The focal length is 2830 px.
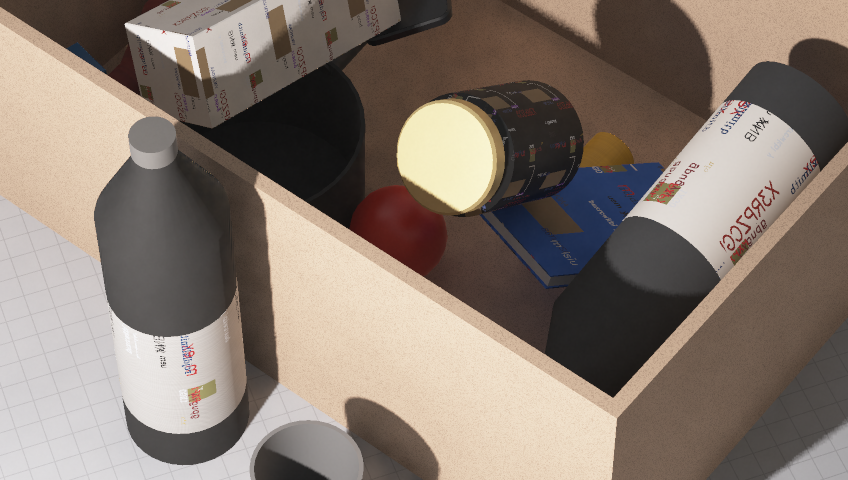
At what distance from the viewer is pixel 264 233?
74.58 inches

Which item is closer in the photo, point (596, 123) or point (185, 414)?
point (185, 414)

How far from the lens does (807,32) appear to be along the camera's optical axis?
202.4 cm

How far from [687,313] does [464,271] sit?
0.239m

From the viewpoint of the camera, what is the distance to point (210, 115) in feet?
6.455

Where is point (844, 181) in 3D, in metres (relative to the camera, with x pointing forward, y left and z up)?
(1.881, -0.280, 0.039)

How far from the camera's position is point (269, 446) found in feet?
6.192

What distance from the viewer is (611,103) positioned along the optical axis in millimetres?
2185

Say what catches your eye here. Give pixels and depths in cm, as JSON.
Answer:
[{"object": "jar", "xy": [490, 148], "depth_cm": 188.4}]

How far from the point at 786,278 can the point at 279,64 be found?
395 mm

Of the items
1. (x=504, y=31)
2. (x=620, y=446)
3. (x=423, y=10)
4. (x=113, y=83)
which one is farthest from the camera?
(x=504, y=31)

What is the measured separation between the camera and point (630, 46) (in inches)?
85.68

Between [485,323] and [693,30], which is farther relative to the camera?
[693,30]

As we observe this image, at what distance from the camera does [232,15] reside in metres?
1.966

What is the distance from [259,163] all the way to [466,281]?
191 mm

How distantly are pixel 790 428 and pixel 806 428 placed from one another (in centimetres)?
1.1

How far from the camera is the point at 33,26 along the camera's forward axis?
82.78 inches

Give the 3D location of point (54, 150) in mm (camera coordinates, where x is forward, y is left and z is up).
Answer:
(2024, 264, 64)
